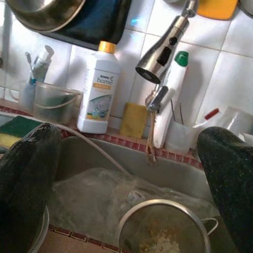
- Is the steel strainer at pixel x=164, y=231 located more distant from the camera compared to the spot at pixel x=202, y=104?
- No.
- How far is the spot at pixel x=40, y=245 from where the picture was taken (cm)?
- 20.4cm.
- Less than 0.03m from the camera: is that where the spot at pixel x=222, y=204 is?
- No.
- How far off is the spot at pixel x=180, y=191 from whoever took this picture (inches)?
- 21.9in.
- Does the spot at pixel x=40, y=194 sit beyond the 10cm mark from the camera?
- No.
